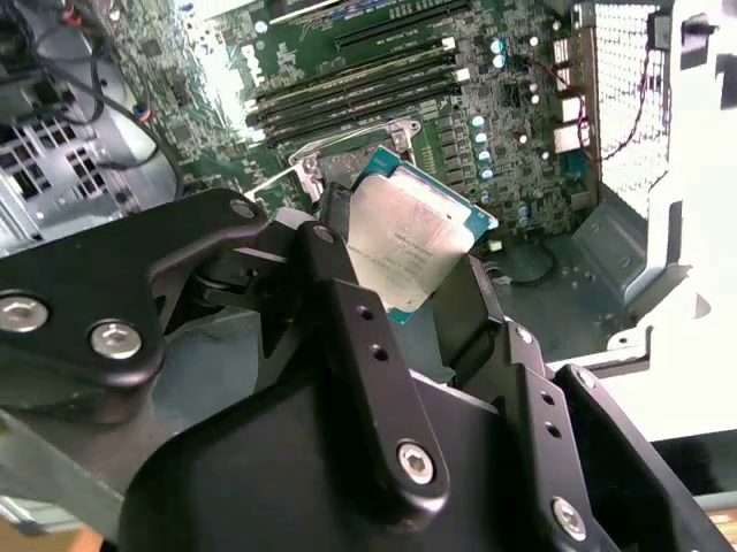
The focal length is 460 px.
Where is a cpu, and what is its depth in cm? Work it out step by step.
Location: (416, 231)
Opposite edges: (350, 204), (450, 269)
Span in the image = √((450 − 350)² + (269 − 204)²) = 119 px
Physical span ≈ 4.1 cm
Distance = focal length × physical span / span in the image = 460 × 4.1 / 119 = 15.8 cm
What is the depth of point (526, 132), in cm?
33.2
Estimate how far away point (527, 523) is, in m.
0.068
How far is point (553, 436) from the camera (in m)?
0.090
